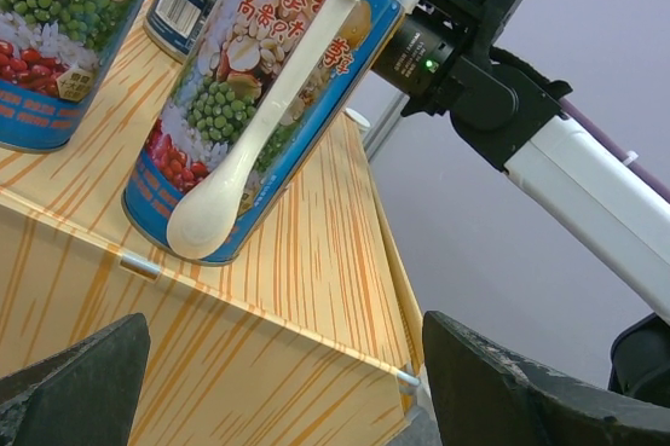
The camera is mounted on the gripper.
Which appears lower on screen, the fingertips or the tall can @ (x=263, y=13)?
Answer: the fingertips
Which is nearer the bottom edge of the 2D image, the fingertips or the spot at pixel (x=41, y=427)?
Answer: the spot at pixel (x=41, y=427)
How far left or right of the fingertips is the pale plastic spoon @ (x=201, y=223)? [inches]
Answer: left: 1.3 in
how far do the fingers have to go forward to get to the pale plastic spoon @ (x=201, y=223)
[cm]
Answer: 5.2 cm
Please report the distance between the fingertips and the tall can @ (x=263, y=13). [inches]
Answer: 4.2 in
